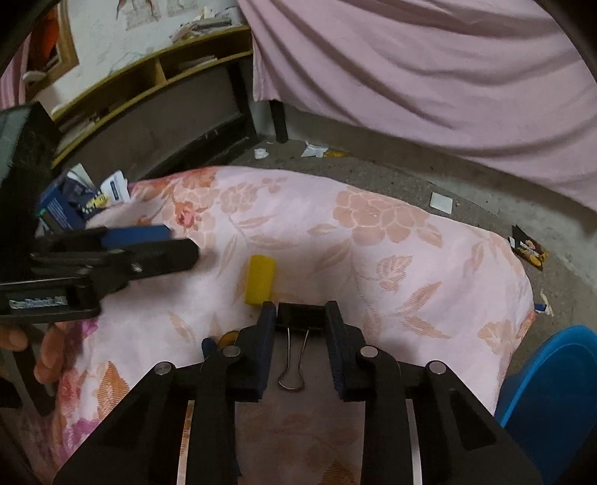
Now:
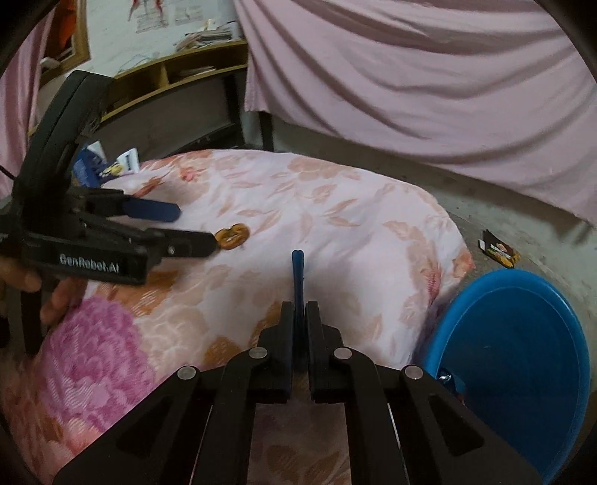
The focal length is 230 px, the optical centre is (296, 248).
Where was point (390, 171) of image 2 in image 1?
[416, 162]
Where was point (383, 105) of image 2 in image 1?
[408, 91]
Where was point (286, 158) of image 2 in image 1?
[328, 192]
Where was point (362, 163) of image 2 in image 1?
[386, 155]
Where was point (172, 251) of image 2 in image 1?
moved
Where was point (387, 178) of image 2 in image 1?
[473, 232]
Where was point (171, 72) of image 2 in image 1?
[167, 67]
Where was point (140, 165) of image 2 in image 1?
[130, 191]
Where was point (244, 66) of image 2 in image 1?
[249, 53]
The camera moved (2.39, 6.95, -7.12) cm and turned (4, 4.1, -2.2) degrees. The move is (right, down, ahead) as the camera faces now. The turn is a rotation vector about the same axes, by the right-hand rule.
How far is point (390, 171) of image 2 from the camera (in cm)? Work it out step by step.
In image 1: (416, 162)
Lens distortion: too large to triangulate
Estimated depth ≈ 96.8 cm
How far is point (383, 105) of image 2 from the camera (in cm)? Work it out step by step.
In image 1: (408, 91)
Lens distortion: too large to triangulate
Estimated depth ≈ 69.1 cm
